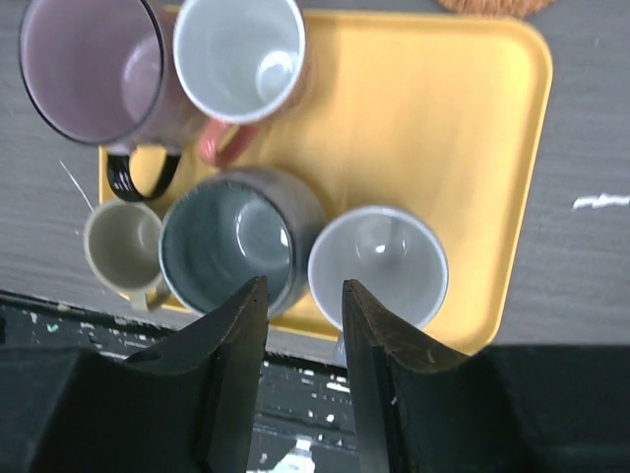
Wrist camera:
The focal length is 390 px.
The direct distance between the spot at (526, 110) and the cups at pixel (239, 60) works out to 7.2 inches.
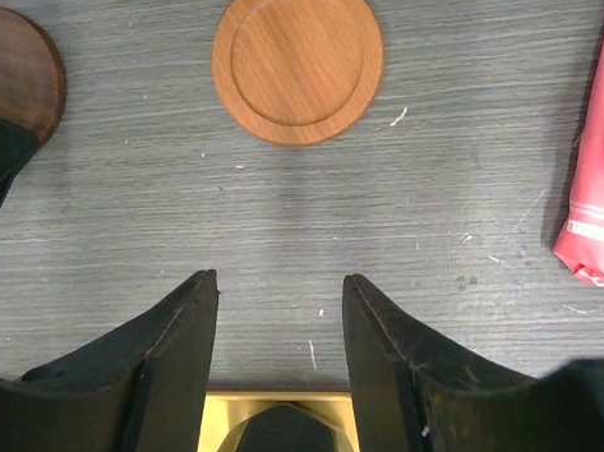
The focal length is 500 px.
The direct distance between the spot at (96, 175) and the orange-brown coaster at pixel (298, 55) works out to 5.2 inches.
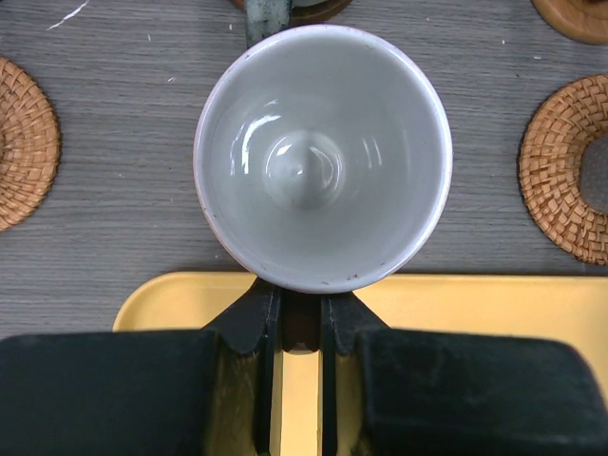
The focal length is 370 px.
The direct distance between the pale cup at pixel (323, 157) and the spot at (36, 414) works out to 4.6 inches.
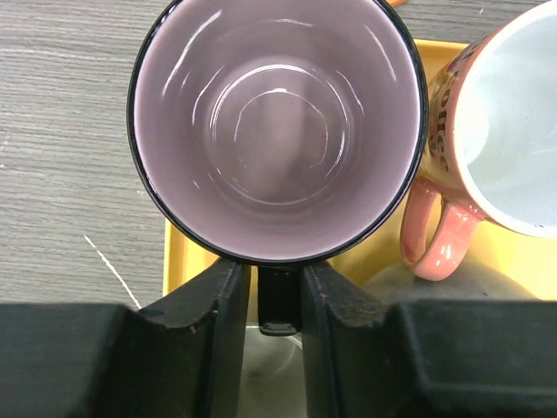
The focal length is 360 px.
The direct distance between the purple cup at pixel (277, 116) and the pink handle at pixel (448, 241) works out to 3.1 inches.
